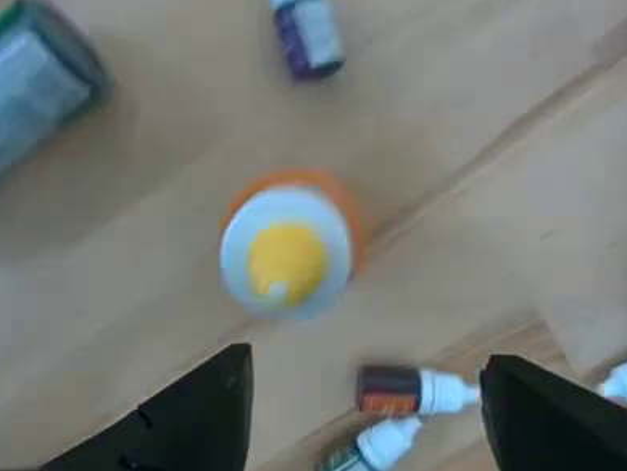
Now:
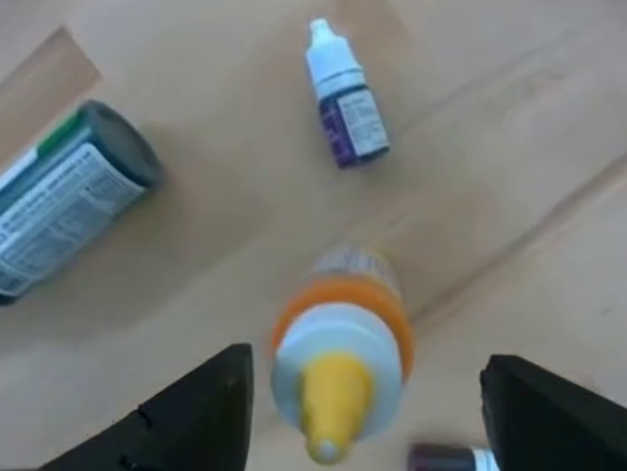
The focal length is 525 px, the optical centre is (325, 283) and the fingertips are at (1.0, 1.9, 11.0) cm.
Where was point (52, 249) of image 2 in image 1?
out of view
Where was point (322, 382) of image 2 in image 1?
[273, 251]
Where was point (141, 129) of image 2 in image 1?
[86, 34]
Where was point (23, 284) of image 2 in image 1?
out of view
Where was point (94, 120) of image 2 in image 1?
[34, 14]
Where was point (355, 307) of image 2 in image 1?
[313, 188]
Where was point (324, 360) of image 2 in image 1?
[273, 229]
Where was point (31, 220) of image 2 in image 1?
out of view
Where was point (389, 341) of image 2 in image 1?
[345, 232]
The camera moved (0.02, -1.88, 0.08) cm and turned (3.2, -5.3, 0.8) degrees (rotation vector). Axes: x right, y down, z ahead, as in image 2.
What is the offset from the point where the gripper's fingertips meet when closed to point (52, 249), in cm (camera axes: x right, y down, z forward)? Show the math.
In image 1: out of view, so can't triangulate
Depth ≈ 17.5 cm
Right of the camera = (x − centre x) × depth ÷ focal length = (52 − 325) × 17.5 ÷ 525 = -9.1 cm
Down from the camera = (y − centre y) × depth ÷ focal length = (249 − 283) × 17.5 ÷ 525 = -1.1 cm
Offset = (right, down, depth) − fingertips = (-9.1, -1.1, 17.5) − (1.0, 1.9, 11.0) = (-10.1, -3.0, 6.5) cm
Would the fingertips close on that exact spot? no
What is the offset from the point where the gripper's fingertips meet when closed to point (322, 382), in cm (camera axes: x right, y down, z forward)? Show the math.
In image 1: (273, 251)
Lens distortion: small
Corrected for the turn = (273, 251) rotated by (-3.2, 5.3, -0.8) degrees = (322, 281)
Shift in y = 281 − 382 = -101 px
Pixels from centre = 281 − 283 = -2 px
Depth = (focal length × move down − pixels from centre × move ahead) ÷ shift = (525 × (-1.88) − (-2) × 0.08) ÷ (-101) = (-987 − (-0.16)) ÷ (-101) = -986.84 ÷ (-101) = 9.8 cm
Right of the camera = (x − centre x) × depth ÷ focal length = (322 − 325) × 9.8 ÷ 525 = -0.1 cm
Down from the camera = (y − centre y) × depth ÷ focal length = (382 − 283) × 9.8 ÷ 525 = 1.8 cm
Offset = (right, down, depth) − fingertips = (-0.1, 1.8, 9.8) − (1.0, 1.9, 11.0) = (-1.1, -0.1, -1.2) cm
Would the fingertips close on that exact spot? yes
